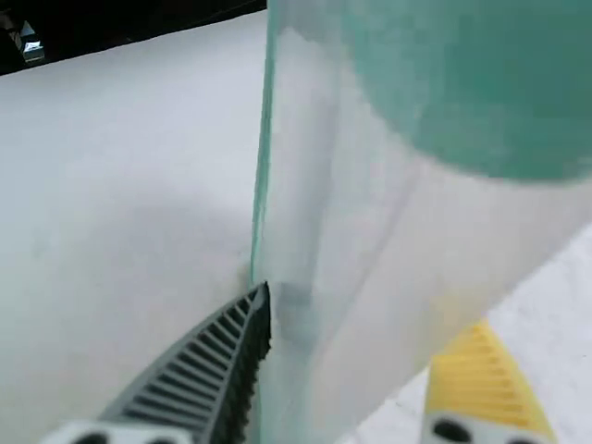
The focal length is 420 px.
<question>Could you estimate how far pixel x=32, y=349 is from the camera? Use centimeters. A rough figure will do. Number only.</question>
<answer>23</answer>
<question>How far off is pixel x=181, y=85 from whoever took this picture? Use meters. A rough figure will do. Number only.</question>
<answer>0.37</answer>
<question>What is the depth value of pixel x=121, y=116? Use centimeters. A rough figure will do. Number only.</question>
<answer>35</answer>
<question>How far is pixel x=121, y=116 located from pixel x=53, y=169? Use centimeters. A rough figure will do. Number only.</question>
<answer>7</answer>
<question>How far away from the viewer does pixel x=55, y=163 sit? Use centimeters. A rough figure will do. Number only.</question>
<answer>32</answer>
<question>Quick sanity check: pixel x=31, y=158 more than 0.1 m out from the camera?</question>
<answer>Yes</answer>
